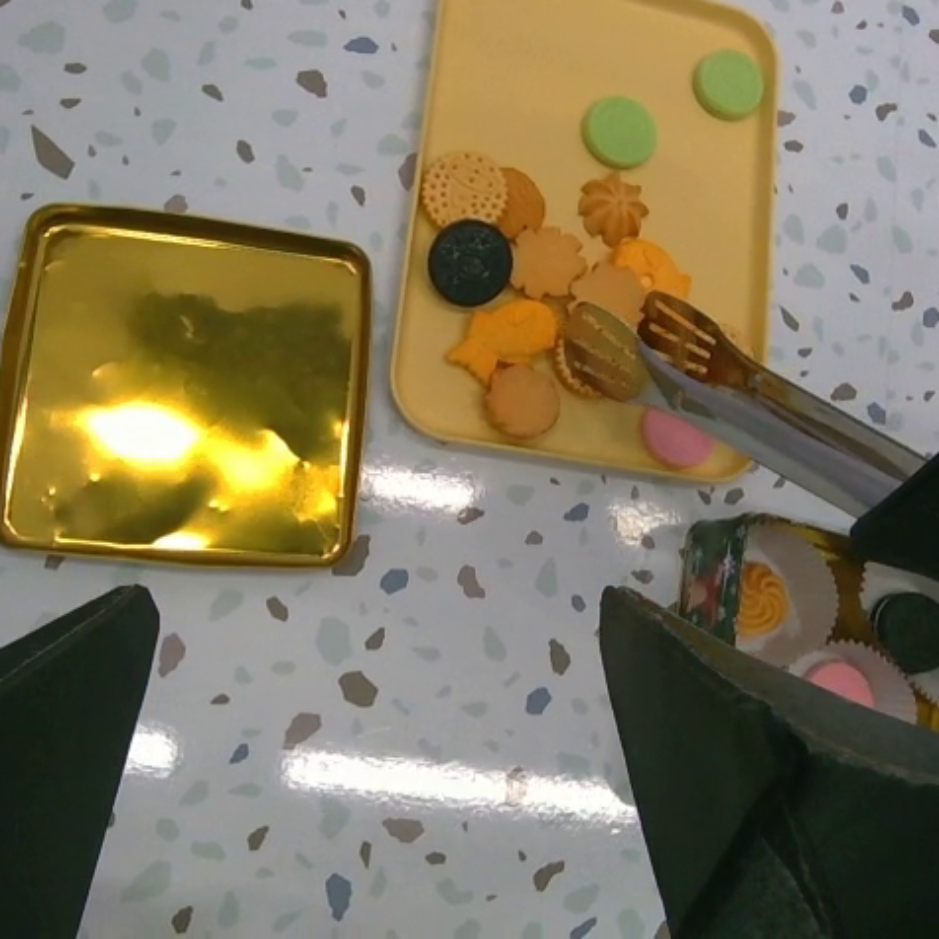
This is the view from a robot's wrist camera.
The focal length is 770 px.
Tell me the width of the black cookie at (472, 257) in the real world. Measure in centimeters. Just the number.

4.4

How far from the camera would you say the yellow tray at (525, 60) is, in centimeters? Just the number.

45.9

